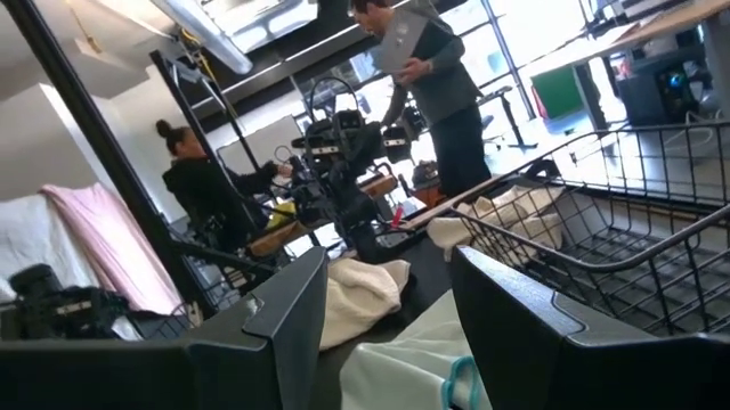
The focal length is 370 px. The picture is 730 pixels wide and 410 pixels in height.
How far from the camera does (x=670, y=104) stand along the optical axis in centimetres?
299.0

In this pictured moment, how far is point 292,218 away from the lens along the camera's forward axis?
2.00 meters

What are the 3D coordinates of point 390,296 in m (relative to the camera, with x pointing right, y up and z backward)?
(0.039, -0.135, -0.542)

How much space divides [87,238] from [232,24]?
9.913ft

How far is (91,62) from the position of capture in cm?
398.8

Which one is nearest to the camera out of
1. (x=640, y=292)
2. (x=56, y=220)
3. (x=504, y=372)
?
(x=504, y=372)

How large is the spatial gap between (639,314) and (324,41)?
5.37 metres

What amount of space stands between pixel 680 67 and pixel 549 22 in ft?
5.03

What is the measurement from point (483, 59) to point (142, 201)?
4.75 metres

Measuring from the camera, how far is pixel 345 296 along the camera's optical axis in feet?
1.92

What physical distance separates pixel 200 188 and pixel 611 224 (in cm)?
204.9

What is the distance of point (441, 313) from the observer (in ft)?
1.53

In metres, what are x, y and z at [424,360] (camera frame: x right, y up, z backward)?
(0.060, -0.153, -0.361)

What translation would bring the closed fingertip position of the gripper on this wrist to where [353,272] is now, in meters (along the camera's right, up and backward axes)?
(-0.029, -0.099, -0.529)

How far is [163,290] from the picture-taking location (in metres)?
3.59

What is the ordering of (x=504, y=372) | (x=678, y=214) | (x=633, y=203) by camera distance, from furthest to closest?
(x=633, y=203) > (x=678, y=214) > (x=504, y=372)

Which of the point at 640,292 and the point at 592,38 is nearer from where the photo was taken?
the point at 640,292

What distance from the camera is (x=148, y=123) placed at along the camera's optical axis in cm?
436.4

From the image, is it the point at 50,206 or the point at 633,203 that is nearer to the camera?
the point at 633,203

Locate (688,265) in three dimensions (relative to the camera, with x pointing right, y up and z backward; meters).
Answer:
(0.321, -0.061, -0.364)

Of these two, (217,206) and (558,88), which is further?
(558,88)

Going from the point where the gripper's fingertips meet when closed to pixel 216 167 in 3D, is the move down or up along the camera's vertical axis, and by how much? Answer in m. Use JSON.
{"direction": "up", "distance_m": 0.216}

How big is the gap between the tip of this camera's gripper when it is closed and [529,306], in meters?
0.04

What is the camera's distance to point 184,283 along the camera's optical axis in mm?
747

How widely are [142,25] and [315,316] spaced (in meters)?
5.24

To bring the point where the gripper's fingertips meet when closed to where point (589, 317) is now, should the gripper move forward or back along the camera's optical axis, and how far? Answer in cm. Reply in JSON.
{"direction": "back", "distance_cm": 4.3}

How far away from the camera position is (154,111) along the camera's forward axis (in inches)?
172.10
